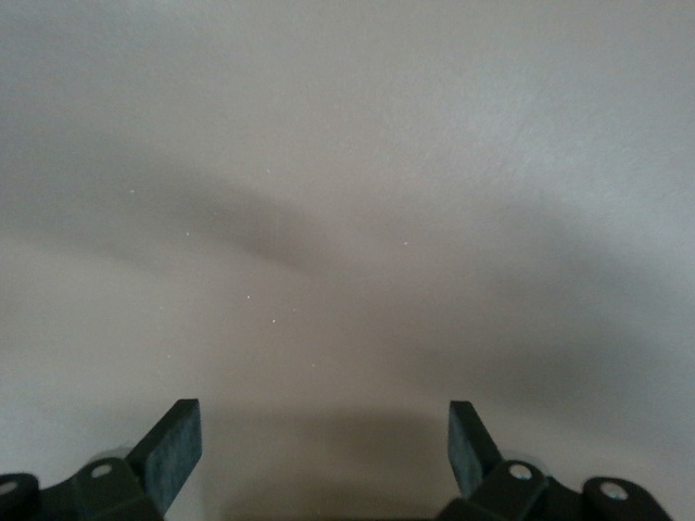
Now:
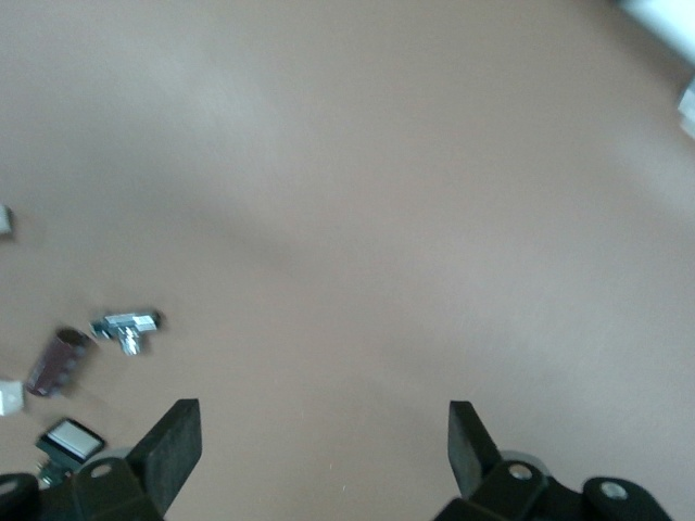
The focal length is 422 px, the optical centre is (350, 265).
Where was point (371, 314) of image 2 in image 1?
[248, 48]
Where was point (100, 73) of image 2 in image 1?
out of view
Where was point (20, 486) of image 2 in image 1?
on the gripper
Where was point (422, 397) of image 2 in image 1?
[357, 174]
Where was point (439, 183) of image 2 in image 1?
out of view
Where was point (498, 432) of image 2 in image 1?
[476, 206]
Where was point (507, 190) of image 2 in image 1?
out of view
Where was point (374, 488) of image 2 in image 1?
[314, 314]
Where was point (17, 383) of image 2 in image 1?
out of view
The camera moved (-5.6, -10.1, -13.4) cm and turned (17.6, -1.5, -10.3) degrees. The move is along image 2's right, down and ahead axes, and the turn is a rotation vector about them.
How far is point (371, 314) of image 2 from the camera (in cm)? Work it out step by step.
In image 1: (248, 48)
Lens distortion: small
With the camera's turn undone = (248, 48) rotated by (-17.6, 1.5, 10.3) degrees = (295, 182)
Disparity in y = 182 - 314 = -132 px
Pixels from centre = 182 - 265 = -83 px
Depth = (focal length * move down - pixels from centre * move ahead) / disparity = (422 * (-10.1) - (-83) * (-13.4)) / (-132) = (-4262.2 - 1112.2) / (-132) = -5374.4 / (-132) = 40.7 cm
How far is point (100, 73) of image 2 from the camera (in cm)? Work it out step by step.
In image 1: out of view, so can't triangulate
Depth: about 39.0 cm
